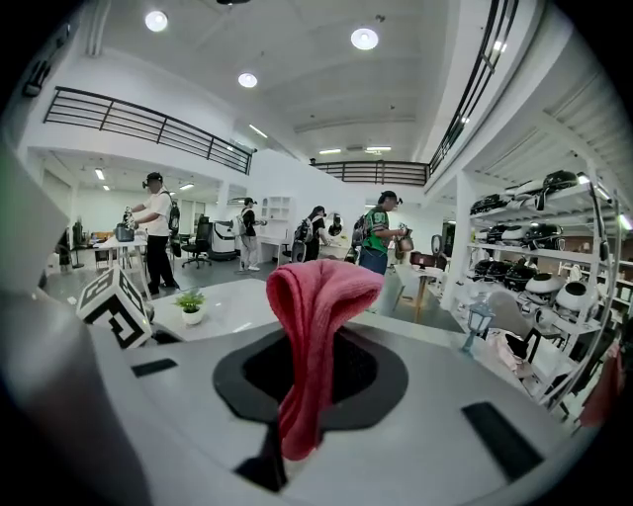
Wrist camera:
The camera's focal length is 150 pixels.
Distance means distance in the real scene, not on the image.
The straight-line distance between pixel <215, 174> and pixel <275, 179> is 1.68 m.
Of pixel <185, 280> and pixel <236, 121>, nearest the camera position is pixel <185, 280>.
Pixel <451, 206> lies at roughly 3.55 m from the camera.
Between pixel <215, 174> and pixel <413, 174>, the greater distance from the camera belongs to pixel <413, 174>.
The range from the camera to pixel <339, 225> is 3.40 m.
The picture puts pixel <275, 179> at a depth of 3.83 m.
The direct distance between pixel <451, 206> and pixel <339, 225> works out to 3.70 m.
